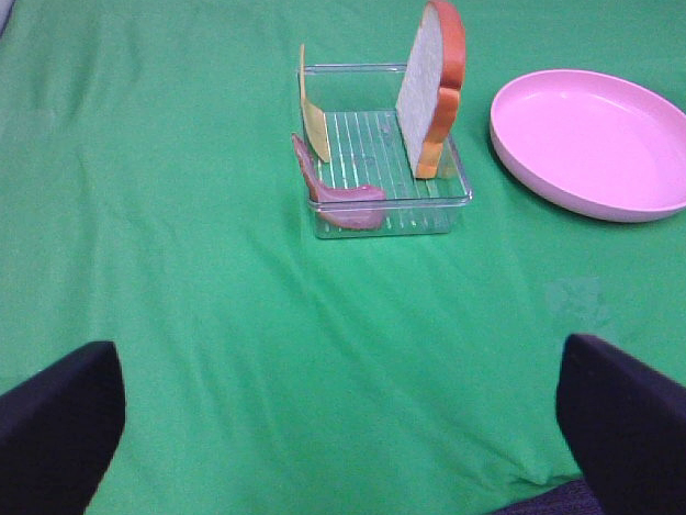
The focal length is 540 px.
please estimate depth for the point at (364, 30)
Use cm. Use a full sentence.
From the viewpoint of this photo, the point at (364, 30) is 66.2 cm away.

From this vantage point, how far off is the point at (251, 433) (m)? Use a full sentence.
From the viewpoint of this photo, the point at (251, 433) is 0.356 m away.

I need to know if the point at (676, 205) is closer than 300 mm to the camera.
No.

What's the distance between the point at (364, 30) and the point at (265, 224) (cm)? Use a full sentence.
Measured point to point, the point at (364, 30) and the point at (265, 224) are 33.5 cm apart.

